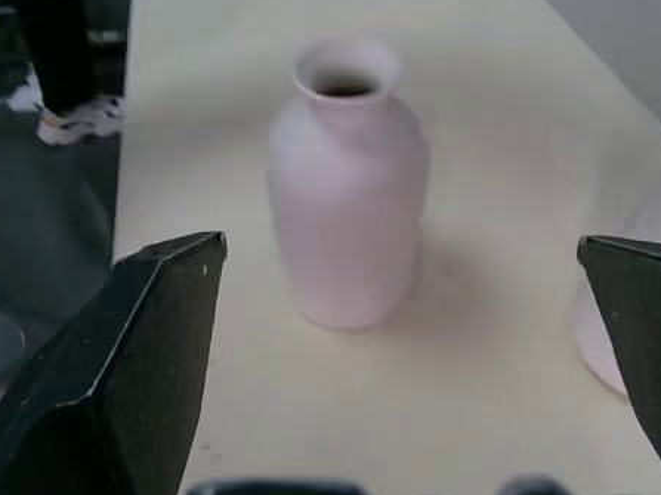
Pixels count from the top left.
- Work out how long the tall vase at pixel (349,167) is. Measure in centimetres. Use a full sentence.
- Judging from the image, the tall vase at pixel (349,167) is about 14.2 centimetres long.
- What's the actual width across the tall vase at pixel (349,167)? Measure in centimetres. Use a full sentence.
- A grasp on the tall vase at pixel (349,167) requires a jaw opening of about 7.0 centimetres.
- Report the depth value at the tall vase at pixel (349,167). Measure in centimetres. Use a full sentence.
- The camera is separated from the tall vase at pixel (349,167) by 23.3 centimetres.
